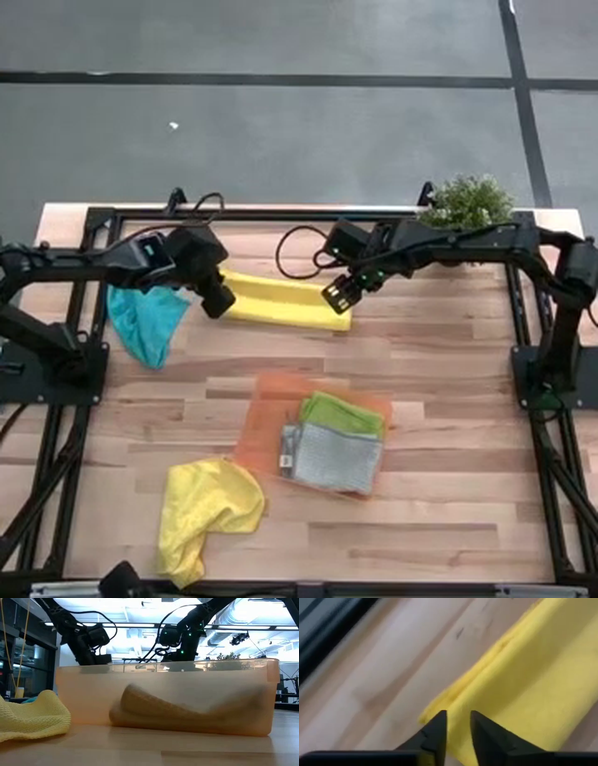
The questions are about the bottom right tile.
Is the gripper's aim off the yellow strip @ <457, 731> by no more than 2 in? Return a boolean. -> true
